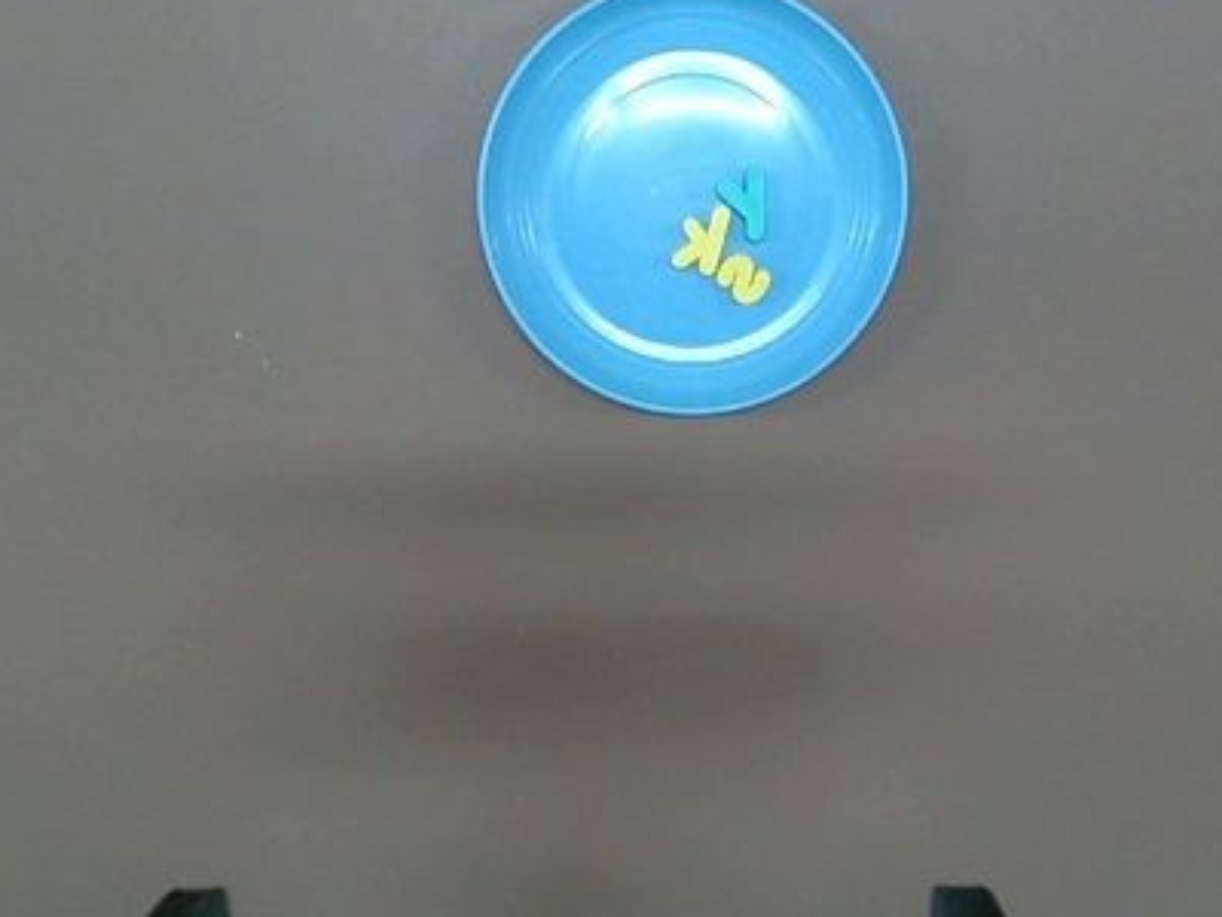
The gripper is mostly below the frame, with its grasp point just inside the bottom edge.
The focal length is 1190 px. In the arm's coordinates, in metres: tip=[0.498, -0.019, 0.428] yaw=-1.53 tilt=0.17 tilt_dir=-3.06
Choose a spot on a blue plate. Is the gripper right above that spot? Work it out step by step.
Blue plate: at (695, 169)
Going straight down, the gripper lands at: (631, 373)
Offset right in the picture: about 0.032 m
Offset up in the picture: about 0.095 m
Picture right, in the arm's axes = (cos(yaw), sin(yaw)) = (cos(-1.53), sin(-1.53)) = (0.041, -0.999)
Picture up, in the arm's axes = (-sin(yaw), cos(yaw)) = (0.999, 0.041)
Move = offset right * picture right + offset up * picture up = 0.032 * (0.041, -0.999) + 0.095 * (0.999, 0.041) = (0.096, -0.028) m
Target = tip + move = (0.498, -0.019) + (0.096, -0.028) = (0.594, -0.047) m
Length of the move = sqrt(0.096^2 + (-0.028)^2) = 0.100 m
Lined up (within 0.02 m)? 0.100 >= 0.02, so no
